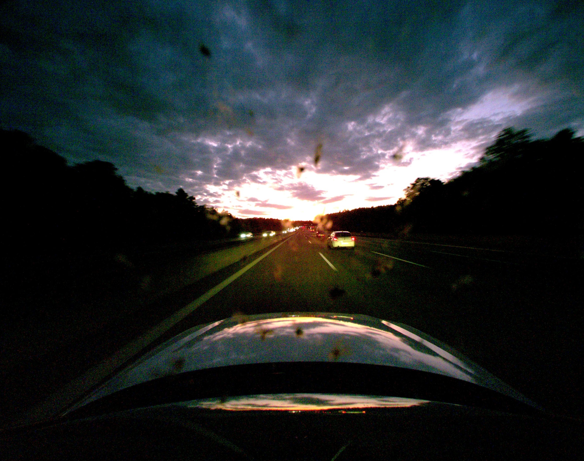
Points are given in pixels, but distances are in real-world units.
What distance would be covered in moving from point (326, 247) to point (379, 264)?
988cm

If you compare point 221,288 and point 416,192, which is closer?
point 221,288

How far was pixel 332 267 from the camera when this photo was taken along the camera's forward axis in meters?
8.60

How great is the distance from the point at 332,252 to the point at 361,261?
173 inches

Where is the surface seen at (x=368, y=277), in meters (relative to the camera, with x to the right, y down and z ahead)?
(2.24, 1.48, 6.72)

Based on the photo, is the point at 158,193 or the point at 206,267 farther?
the point at 158,193

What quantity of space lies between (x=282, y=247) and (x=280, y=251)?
9.34 feet

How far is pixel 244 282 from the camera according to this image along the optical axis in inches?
252

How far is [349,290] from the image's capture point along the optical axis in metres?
5.29

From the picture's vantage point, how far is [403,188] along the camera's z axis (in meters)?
64.4

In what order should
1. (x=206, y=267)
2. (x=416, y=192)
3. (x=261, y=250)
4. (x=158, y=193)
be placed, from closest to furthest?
(x=206, y=267) → (x=261, y=250) → (x=416, y=192) → (x=158, y=193)

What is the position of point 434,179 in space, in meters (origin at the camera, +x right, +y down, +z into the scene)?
(36.42, -13.09, 57.63)

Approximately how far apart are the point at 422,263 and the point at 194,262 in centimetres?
875

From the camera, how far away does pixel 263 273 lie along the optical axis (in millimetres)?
7693

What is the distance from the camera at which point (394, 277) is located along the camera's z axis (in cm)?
660

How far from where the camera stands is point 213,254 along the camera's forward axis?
8.66 meters

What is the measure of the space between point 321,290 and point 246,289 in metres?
1.93

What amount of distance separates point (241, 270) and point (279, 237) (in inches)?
1070

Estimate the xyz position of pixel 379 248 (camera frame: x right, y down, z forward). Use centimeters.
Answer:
(627, 141, 1650)

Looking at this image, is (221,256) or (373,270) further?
(221,256)

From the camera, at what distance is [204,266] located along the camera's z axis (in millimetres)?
7699

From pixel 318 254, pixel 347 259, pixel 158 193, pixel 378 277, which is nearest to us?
pixel 378 277

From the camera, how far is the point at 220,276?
23.8 feet
